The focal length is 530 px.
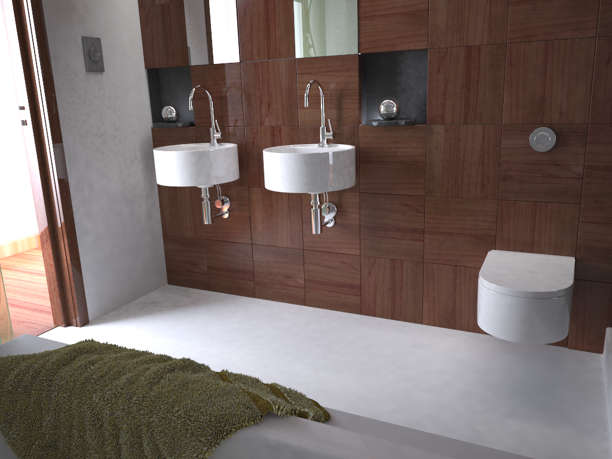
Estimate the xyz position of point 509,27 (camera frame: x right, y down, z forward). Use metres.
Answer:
(0.81, -0.80, 2.10)

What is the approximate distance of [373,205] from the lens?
8.33 ft

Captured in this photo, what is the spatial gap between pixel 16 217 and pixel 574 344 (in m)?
3.83

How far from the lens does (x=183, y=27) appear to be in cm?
277

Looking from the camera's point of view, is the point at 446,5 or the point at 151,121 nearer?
the point at 446,5

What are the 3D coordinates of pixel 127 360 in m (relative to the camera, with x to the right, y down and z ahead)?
(-0.43, 0.31, 1.27)

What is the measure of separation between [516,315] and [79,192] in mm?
2061

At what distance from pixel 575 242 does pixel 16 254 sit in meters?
3.79

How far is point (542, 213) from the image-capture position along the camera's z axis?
2205 mm

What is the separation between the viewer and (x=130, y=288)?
2.98 m

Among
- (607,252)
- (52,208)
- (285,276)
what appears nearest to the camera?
(607,252)

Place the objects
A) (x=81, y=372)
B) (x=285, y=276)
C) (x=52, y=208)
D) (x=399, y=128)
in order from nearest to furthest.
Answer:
(x=81, y=372), (x=399, y=128), (x=52, y=208), (x=285, y=276)

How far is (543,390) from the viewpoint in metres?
1.98

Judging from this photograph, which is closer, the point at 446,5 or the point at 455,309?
the point at 446,5

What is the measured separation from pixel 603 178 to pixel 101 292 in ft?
7.91

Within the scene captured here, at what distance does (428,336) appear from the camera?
244cm

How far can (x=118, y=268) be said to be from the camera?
2.89 m

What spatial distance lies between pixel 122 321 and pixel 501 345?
1849mm

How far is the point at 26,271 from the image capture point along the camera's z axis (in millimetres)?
3599

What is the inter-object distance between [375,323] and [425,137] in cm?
93

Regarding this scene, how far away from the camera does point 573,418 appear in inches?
71.1

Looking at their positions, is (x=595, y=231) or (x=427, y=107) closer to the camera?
(x=595, y=231)

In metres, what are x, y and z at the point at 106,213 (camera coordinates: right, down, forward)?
(-1.05, -0.09, 2.78)
